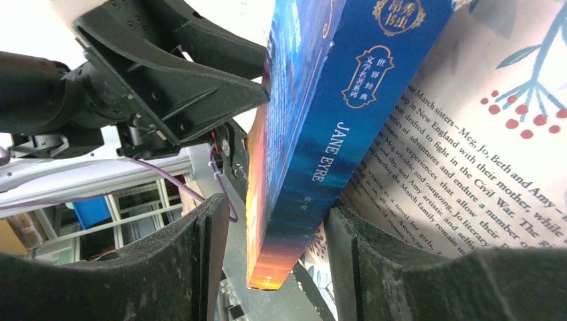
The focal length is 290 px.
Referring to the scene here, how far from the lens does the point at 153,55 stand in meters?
0.18

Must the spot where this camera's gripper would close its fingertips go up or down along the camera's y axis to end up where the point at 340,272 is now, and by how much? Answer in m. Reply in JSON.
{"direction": "down", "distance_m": 0.018}

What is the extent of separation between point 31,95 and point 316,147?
22.9 cm

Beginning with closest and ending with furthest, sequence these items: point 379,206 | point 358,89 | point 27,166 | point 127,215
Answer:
1. point 358,89
2. point 379,206
3. point 27,166
4. point 127,215

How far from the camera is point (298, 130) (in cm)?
9.6

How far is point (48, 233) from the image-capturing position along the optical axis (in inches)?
84.57

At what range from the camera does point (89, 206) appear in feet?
7.52

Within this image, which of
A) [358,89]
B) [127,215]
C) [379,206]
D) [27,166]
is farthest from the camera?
[127,215]

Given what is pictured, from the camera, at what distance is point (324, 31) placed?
78mm

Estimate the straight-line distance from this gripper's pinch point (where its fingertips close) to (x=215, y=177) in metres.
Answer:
0.45

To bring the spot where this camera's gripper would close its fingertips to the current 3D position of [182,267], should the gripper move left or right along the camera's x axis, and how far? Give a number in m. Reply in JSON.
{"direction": "left", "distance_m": 0.024}

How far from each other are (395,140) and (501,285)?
0.276 ft

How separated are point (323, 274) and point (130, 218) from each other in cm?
272.6

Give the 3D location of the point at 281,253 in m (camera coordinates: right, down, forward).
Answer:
(-0.002, 0.049, 0.158)

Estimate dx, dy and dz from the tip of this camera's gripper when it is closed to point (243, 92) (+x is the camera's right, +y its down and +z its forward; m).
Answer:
(-0.023, -0.065, 0.044)

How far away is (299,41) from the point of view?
113mm

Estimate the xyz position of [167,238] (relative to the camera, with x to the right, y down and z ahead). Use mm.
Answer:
(-35, 23, 87)

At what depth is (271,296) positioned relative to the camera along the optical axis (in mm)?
460

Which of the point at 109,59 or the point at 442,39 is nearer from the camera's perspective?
the point at 442,39

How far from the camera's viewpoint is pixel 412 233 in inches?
4.48

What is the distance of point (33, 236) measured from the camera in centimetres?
198.5

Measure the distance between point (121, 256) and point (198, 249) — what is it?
0.03 metres

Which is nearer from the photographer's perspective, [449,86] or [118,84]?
[449,86]

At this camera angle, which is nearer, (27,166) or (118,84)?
(118,84)

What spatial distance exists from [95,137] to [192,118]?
149 mm

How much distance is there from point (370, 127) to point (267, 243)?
88 millimetres

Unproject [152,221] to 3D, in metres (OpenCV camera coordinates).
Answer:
(-1.223, 0.545, 2.654)
